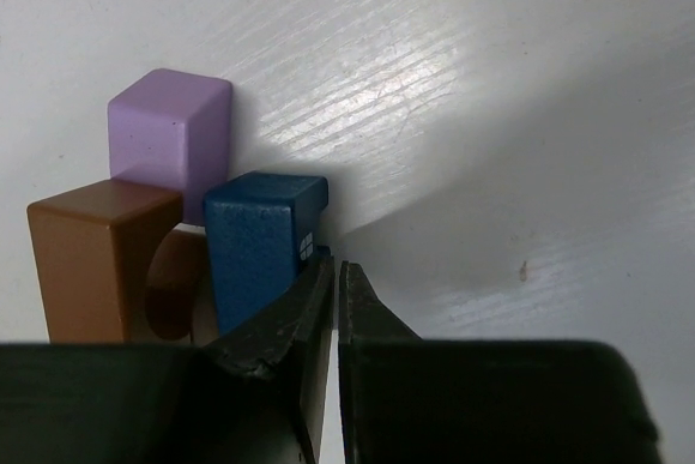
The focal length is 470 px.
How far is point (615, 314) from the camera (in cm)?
14.4
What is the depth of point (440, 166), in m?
0.15
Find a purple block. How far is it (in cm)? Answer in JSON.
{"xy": [170, 120], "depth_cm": 14.1}
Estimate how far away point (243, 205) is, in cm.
13.5
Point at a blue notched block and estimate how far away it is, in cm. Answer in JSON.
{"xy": [261, 216], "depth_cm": 13.4}
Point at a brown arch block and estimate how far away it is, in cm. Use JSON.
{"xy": [98, 234], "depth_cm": 12.3}
